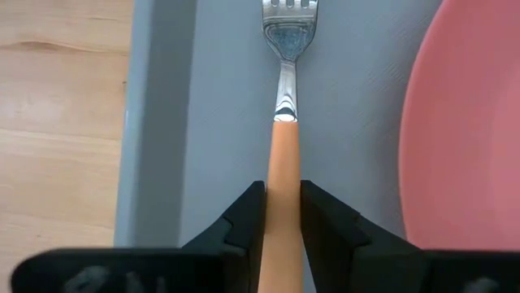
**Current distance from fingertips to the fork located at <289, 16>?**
Estimated at 0.073 m.

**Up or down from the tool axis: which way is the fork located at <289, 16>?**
You'd move up.

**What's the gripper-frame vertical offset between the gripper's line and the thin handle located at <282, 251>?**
You need 0.013 m down.

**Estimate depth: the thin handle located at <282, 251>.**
About 0.095 m from the camera.

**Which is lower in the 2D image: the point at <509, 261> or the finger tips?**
The point at <509, 261> is lower in the 2D image.

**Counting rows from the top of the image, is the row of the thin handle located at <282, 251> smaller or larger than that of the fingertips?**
The row number is larger for the thin handle located at <282, 251>.

